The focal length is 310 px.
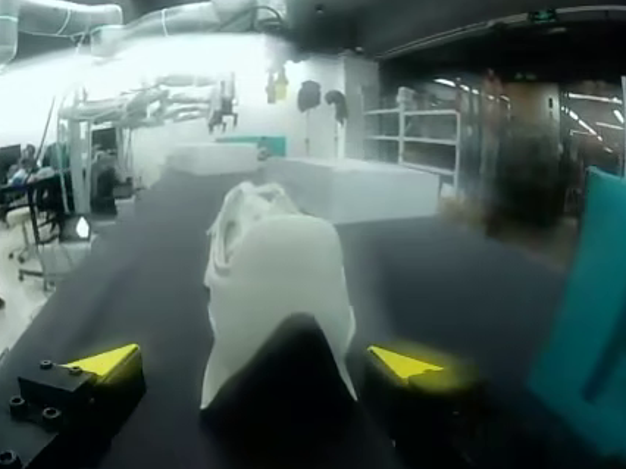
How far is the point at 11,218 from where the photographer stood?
182.2 cm

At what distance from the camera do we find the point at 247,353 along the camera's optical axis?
0.431 feet

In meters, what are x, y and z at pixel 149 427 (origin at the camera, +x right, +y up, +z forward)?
(-0.087, -0.110, 0.132)

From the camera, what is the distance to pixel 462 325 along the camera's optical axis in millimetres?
260

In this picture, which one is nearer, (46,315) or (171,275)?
(46,315)

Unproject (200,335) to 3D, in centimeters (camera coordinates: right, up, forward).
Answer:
(-8.7, -8.1, 22.5)

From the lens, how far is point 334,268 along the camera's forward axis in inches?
5.51

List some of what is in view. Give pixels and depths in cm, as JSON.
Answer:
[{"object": "sneaker", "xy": [271, 281], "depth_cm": 12.8}]

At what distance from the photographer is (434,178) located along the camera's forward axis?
0.666m

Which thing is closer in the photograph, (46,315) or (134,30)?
(46,315)

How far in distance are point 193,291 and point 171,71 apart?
1659mm

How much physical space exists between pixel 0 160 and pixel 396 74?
6.866 m

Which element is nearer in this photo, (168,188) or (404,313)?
(404,313)

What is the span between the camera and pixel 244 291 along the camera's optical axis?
0.425 feet

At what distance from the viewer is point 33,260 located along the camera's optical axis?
1.878 meters

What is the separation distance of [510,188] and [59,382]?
4741 mm

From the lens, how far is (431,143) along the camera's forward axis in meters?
3.784

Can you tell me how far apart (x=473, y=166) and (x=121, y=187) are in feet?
13.325
